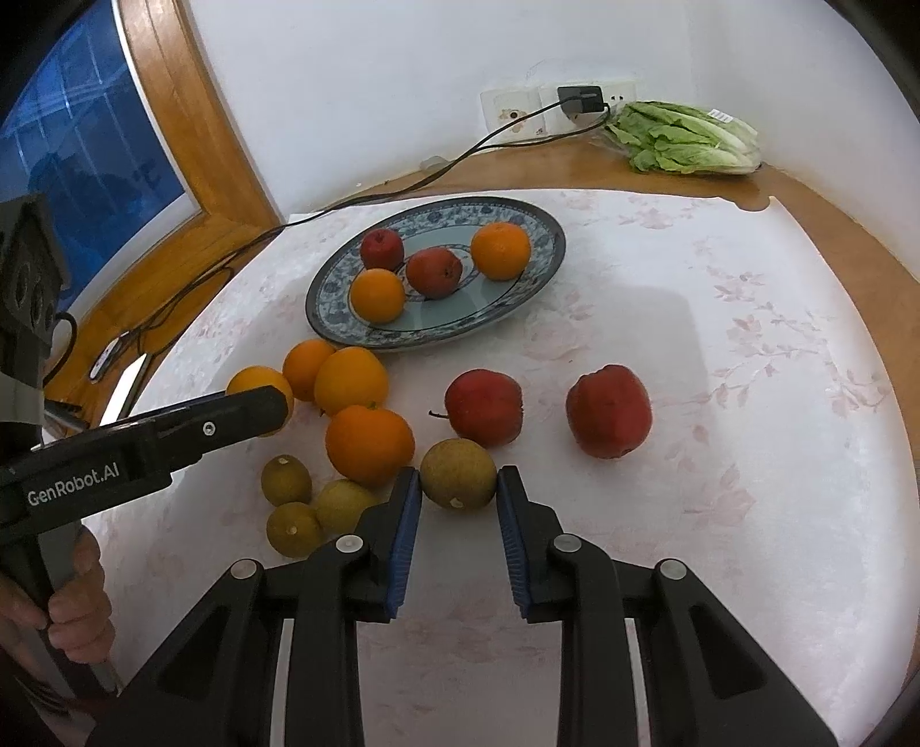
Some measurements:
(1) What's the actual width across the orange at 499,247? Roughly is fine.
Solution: Approximately 3 cm
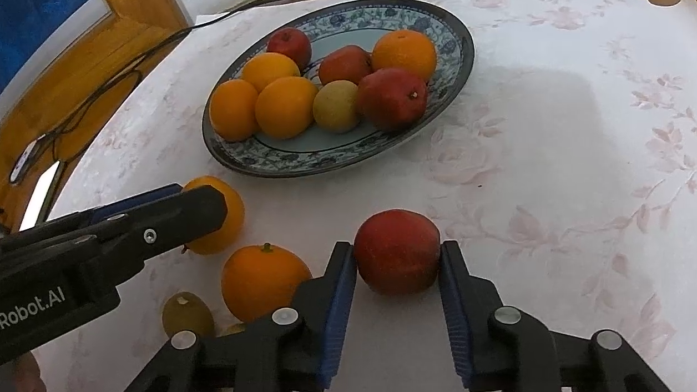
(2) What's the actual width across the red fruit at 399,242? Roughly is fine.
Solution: Approximately 3 cm
